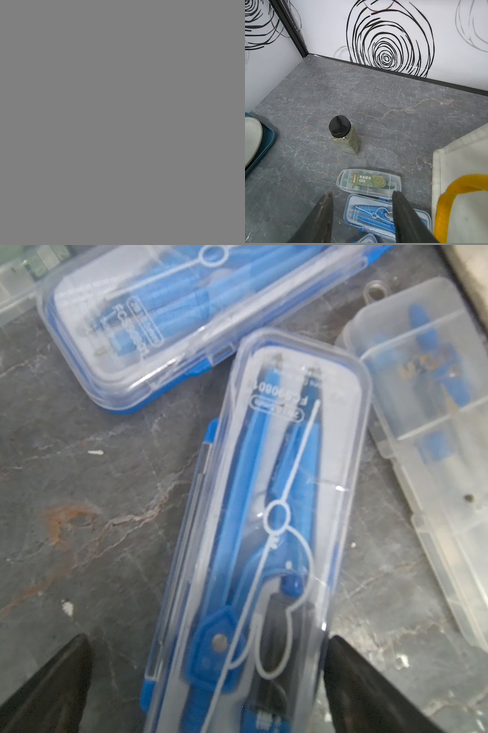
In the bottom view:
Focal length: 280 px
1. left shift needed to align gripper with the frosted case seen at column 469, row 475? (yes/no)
No.
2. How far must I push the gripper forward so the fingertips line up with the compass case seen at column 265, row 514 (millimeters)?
Roughly 12 mm.
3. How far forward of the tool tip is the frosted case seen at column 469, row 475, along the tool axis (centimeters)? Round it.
Roughly 3 cm.
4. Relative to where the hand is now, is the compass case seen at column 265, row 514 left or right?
Right.
